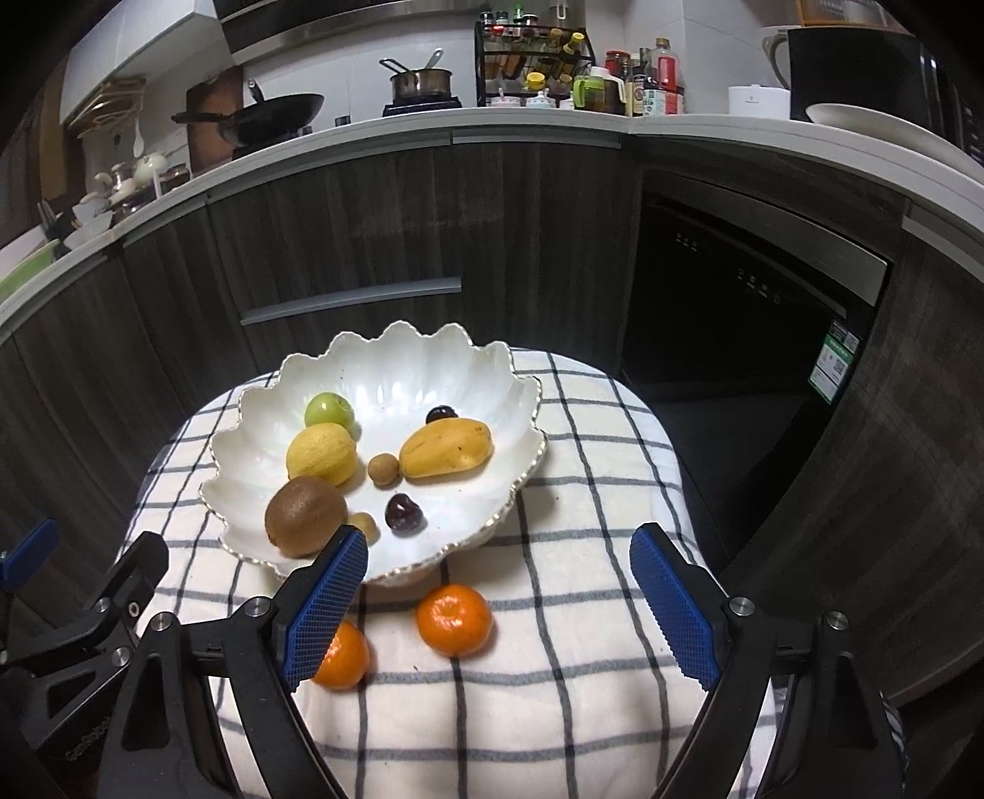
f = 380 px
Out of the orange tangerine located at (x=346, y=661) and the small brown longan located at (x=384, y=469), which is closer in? the orange tangerine
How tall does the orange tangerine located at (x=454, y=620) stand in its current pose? 3.3 cm
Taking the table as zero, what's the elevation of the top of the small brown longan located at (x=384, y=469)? 3.0 cm
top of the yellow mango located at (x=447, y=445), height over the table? 4.5 cm
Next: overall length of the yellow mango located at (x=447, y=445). 7.5 cm
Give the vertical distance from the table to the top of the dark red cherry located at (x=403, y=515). 3.0 cm
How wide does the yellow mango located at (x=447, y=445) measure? 4.5 cm
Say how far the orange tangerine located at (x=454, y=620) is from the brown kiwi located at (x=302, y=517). 12.4 cm
